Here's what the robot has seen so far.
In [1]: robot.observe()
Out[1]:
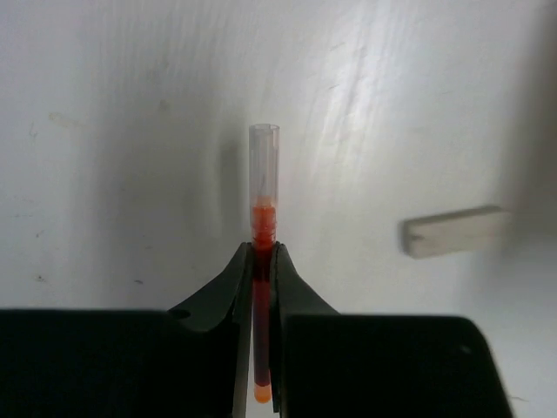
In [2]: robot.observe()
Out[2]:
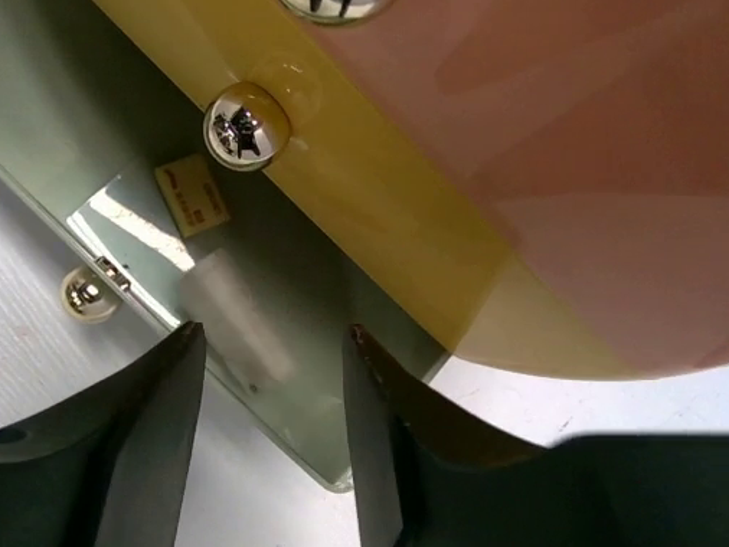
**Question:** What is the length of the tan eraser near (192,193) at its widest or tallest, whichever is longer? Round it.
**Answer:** 3 cm

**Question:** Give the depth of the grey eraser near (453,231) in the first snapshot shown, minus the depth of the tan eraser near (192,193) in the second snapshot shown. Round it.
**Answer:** -6 cm

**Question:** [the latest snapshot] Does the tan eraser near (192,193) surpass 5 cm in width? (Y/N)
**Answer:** N

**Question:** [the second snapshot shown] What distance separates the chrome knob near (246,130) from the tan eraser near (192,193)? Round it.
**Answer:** 11 cm

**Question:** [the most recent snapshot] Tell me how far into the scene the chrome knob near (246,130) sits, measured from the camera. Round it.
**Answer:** 14 cm

